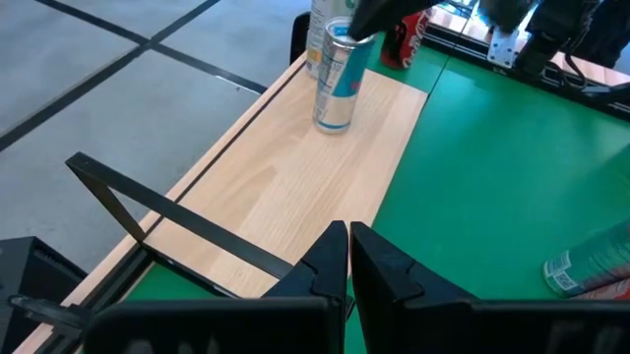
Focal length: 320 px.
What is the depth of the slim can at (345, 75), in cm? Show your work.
Actual span ≈ 5.2 cm
Edge pixels: (319, 71), (362, 78)
Apparent span = sqrt((362 - 319)^2 + (78 - 71)^2) = 44 px
Distance from the camera = focal length * actual span / apparent span = 320 * 5.2 / 44 = 37.8 cm
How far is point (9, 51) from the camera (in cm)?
164.6
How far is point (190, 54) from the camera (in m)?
1.79
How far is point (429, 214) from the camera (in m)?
0.43
